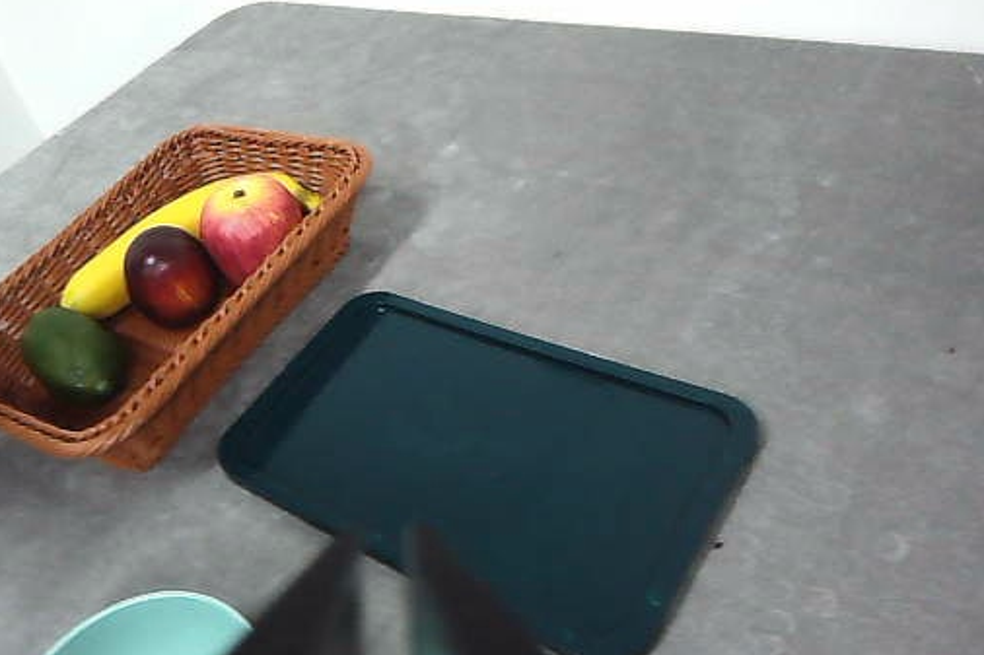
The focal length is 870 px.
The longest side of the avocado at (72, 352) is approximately 7.9 centimeters.
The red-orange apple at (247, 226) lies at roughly 57.4 centimeters from the camera.
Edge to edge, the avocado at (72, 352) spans 5.3 centimeters.
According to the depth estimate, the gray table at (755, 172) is 59.9 centimeters from the camera.
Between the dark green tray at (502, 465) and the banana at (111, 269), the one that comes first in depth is the dark green tray.
